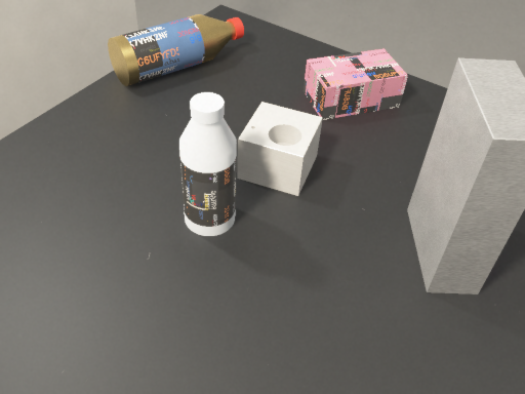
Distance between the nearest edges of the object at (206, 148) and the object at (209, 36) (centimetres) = 22.1
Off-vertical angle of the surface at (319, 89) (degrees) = 0
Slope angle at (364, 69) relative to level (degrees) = 0
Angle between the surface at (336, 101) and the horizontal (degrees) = 90
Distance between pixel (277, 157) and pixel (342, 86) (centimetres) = 16.3
